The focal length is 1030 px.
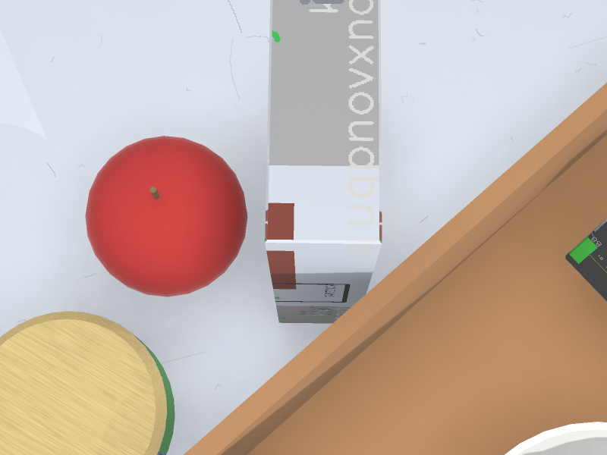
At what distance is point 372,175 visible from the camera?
0.311m

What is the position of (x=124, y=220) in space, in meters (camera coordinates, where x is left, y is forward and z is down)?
(0.072, 0.413, -0.003)

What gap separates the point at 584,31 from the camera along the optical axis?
49.7cm

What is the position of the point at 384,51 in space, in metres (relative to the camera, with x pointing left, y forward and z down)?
(-0.039, 0.495, -0.085)

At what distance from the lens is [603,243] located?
0.420m

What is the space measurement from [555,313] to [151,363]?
0.181 meters

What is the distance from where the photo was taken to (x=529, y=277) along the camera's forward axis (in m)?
0.465

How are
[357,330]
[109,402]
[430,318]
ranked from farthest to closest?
[430,318], [109,402], [357,330]

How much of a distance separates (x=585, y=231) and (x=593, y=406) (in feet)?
0.259

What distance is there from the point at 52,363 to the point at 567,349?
22.4cm

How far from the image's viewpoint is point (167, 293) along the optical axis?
0.431 metres

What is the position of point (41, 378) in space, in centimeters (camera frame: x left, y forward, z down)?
(10.8, 42.3, 6.2)

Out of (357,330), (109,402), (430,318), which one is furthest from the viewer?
(430,318)

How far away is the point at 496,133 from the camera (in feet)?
1.591

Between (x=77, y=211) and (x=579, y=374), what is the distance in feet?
0.787

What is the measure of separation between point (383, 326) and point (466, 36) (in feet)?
0.522

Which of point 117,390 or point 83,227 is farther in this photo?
point 83,227

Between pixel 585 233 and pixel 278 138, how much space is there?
0.688 ft

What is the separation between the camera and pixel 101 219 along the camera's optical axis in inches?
16.48

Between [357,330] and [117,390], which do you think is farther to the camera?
[117,390]

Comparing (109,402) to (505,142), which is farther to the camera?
(505,142)

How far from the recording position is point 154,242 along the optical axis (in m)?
0.411

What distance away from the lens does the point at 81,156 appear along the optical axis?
0.483 metres
